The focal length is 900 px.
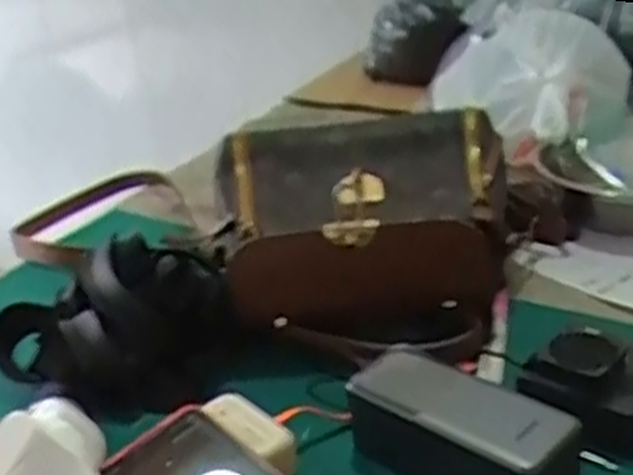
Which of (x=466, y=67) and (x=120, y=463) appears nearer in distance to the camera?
(x=120, y=463)

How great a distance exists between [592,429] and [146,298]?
29.5 cm

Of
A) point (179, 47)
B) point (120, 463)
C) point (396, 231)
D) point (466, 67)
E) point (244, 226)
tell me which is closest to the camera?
point (120, 463)

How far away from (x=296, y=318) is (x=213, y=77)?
3.291ft

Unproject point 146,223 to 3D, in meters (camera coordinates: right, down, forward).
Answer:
(-0.162, -0.014, 0.853)

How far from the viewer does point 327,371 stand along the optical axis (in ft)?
1.949

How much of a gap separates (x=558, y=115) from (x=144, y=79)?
44.27 inches

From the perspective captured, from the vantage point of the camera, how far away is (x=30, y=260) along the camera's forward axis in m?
0.818

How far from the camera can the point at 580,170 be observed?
2.589 feet

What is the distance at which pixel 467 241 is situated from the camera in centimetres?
58.1

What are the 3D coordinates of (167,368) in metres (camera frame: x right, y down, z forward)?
(-0.101, 0.089, 0.608)

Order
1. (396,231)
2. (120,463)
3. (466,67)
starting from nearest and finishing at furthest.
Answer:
(120,463) < (396,231) < (466,67)

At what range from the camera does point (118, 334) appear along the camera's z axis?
59.6 centimetres

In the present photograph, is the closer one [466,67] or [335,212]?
[335,212]

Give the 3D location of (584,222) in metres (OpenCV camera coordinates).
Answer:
(0.222, -0.013, 0.745)

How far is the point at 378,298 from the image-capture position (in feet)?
2.020

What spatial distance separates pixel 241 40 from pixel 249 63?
0.039 metres

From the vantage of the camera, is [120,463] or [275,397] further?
[275,397]

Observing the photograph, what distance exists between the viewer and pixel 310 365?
0.602m

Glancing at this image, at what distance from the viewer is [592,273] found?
2.305ft

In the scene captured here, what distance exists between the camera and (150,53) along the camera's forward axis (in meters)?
1.702

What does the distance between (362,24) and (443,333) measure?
22.52 inches

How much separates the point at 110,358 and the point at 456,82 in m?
0.492
